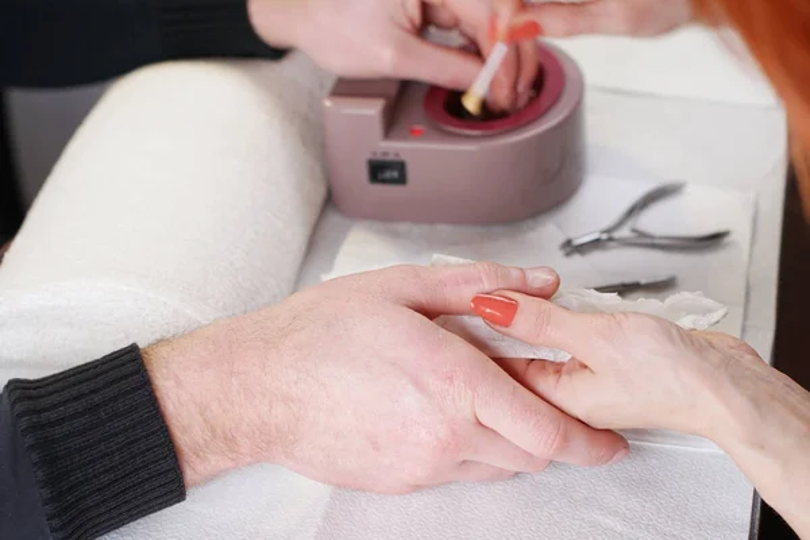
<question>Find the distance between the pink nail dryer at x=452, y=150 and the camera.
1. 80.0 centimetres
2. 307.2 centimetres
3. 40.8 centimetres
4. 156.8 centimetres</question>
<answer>1.</answer>
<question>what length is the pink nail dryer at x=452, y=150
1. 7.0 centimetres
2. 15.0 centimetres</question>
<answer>2.</answer>
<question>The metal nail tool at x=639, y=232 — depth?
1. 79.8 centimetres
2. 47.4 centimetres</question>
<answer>1.</answer>
